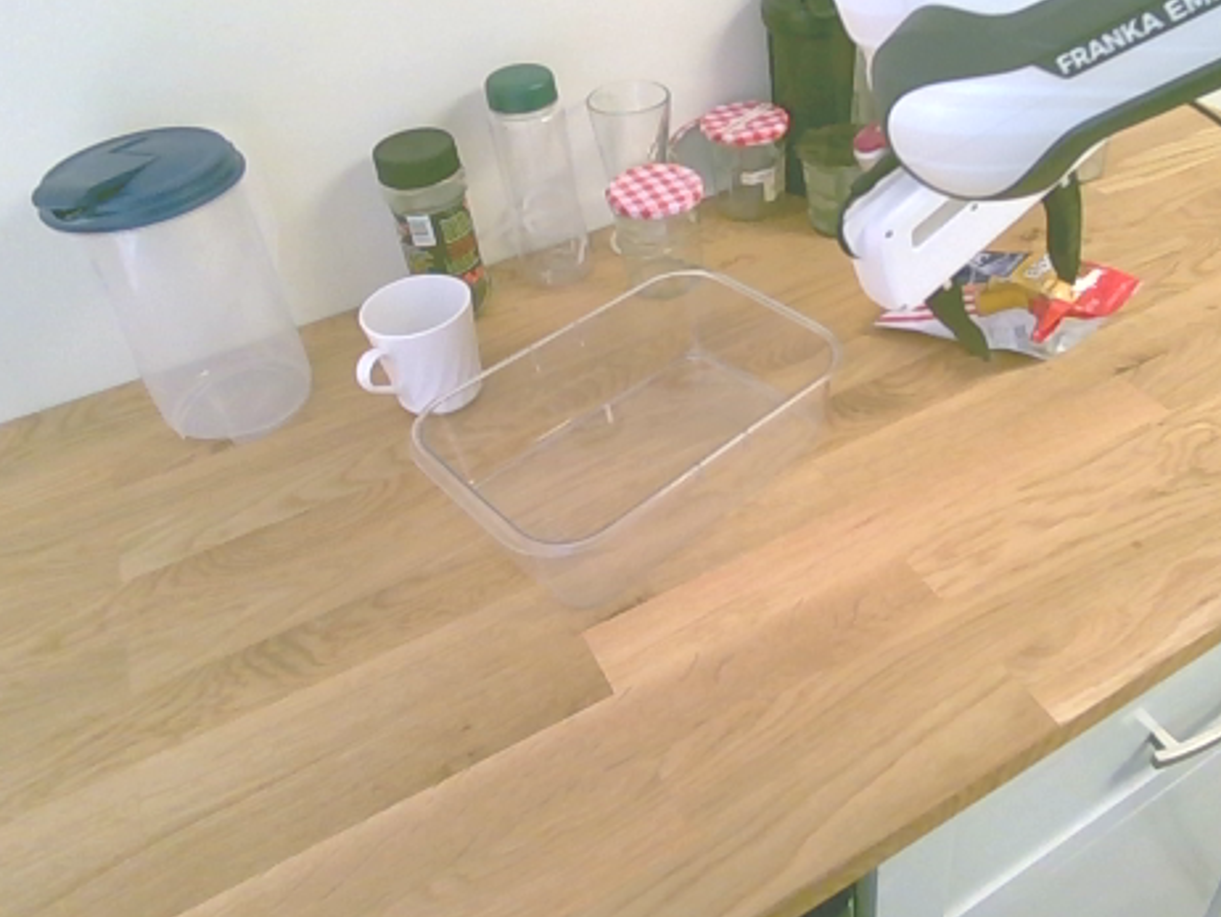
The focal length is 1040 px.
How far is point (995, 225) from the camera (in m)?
0.654
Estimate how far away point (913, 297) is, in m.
0.644
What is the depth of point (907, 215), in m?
0.611
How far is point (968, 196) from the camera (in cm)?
47.2
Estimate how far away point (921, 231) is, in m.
0.627
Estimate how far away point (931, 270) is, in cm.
64.2
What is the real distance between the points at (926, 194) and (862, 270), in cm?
6.2
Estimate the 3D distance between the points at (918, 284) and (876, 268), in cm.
3.6
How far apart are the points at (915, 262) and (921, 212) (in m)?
0.033
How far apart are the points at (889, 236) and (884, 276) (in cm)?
2.6
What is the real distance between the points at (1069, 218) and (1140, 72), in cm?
32.0
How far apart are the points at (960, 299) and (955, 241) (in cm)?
5.2
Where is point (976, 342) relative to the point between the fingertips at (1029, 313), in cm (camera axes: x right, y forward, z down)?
-4.5, -3.3, 2.1
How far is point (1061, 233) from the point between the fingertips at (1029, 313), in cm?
6.3
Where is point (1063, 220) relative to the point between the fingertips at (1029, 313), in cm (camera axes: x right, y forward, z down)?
1.1, -4.2, -6.1
